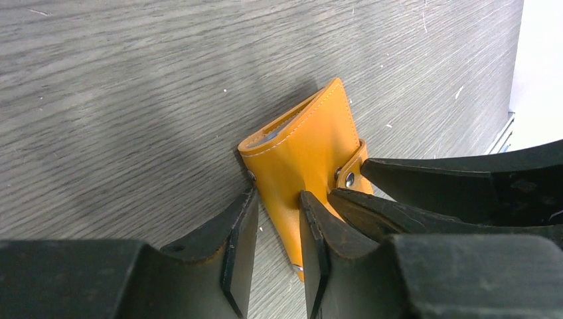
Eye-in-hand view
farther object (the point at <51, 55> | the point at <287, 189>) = The point at <287, 189>.
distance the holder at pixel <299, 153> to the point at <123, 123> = 0.078 meters.
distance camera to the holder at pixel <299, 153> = 0.143 meters.
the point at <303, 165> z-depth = 0.147 meters.
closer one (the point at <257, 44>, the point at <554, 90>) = The point at <257, 44>.
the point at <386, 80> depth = 0.222 meters.
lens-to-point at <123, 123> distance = 0.104 meters.
